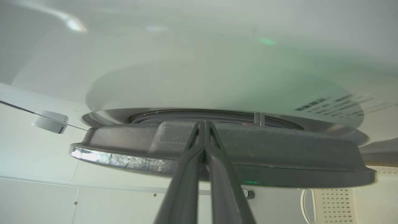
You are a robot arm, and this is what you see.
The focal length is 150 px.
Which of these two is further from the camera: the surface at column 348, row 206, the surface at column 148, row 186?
surface at column 148, row 186

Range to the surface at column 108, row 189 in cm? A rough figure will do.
106

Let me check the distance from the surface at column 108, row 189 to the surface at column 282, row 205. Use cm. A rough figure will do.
108

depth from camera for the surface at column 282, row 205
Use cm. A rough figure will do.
63

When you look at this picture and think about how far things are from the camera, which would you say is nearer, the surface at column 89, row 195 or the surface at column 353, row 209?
surface at column 353, row 209

